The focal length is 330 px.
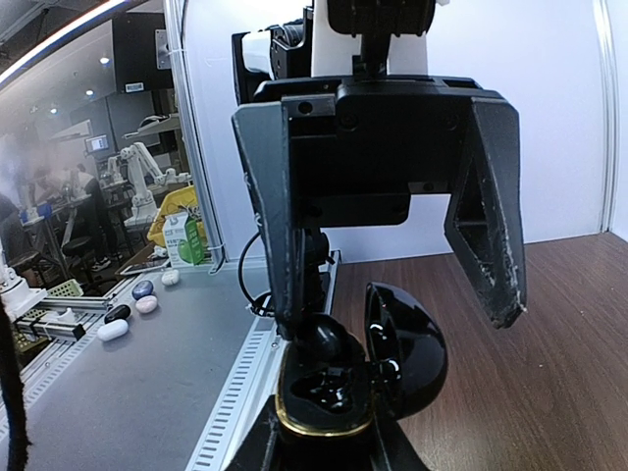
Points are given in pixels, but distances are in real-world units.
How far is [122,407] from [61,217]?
3476mm

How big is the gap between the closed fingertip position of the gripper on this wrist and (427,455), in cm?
26.5

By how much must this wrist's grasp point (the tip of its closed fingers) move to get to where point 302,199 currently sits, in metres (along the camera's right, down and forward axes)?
(-0.009, -0.070, 0.056)

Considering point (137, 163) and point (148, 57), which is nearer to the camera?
point (148, 57)

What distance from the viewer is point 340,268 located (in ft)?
2.295

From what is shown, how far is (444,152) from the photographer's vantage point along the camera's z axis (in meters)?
0.129

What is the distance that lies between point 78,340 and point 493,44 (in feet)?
3.466

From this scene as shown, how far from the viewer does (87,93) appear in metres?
3.212

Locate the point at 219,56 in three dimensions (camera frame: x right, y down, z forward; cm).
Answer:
(-21.7, -38.6, 63.6)

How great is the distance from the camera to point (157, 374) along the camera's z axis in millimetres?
436

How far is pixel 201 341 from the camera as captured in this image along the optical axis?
50.9 cm

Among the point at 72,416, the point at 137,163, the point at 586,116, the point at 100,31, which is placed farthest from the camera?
the point at 100,31

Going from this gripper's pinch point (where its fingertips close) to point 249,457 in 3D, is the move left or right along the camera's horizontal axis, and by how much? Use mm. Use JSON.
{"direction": "left", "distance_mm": 17}

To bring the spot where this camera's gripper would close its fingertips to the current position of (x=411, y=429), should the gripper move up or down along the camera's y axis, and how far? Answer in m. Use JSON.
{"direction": "down", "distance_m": 0.155}

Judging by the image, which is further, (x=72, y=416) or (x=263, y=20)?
(x=263, y=20)

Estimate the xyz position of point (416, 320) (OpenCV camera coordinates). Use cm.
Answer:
(2.6, 2.3, 8.3)

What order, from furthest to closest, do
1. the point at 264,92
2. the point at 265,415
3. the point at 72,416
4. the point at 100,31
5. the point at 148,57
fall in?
the point at 100,31, the point at 148,57, the point at 72,416, the point at 264,92, the point at 265,415

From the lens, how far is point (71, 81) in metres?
3.158

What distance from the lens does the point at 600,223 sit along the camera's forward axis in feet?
2.162

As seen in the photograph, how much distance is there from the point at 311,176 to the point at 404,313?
0.255 feet

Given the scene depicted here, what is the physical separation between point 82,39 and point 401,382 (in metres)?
4.983

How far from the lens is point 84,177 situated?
297.1 centimetres

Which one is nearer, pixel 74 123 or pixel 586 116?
pixel 586 116

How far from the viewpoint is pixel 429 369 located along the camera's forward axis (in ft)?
0.243

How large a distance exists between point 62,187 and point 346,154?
13.104ft

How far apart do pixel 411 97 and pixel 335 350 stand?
91 millimetres

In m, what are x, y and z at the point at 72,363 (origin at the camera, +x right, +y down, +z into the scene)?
(-0.451, 0.238, 0.461)
